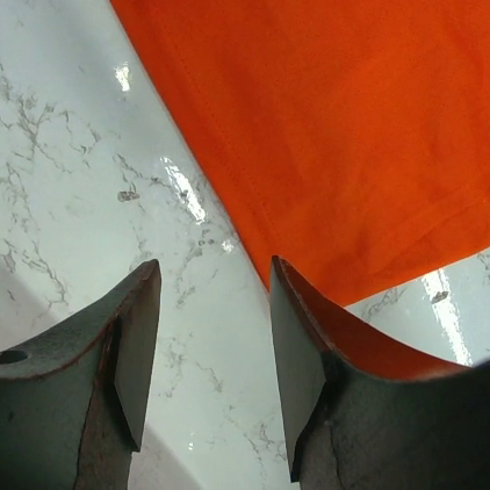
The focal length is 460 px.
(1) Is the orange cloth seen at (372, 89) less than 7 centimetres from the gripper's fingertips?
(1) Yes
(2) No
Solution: 2
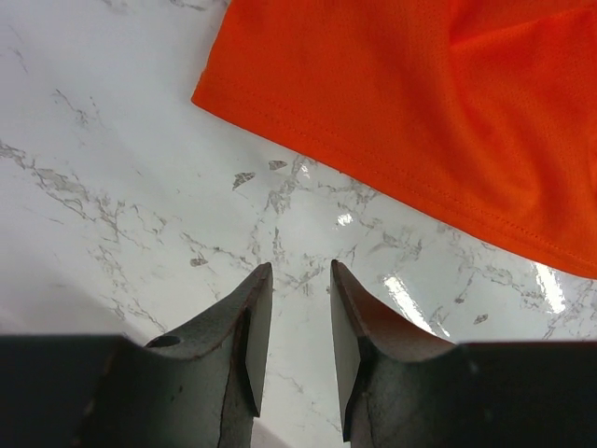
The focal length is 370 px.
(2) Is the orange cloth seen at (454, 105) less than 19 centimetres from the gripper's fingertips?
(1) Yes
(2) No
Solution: 1
